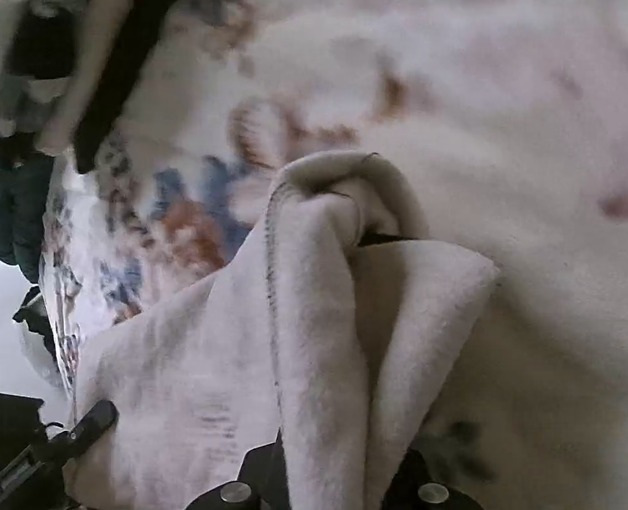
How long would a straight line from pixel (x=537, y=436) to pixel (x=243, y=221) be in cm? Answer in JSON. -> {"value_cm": 19.1}
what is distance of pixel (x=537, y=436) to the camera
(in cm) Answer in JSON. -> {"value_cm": 11.6}
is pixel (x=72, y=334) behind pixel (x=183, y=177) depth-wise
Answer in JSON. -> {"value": true}
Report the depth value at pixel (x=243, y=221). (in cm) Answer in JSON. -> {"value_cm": 23.7}
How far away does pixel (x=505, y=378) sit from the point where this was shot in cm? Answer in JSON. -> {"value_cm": 12.7}
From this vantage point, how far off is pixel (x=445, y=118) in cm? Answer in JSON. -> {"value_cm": 14.2}
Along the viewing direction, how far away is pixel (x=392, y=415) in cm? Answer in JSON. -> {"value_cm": 7.9}
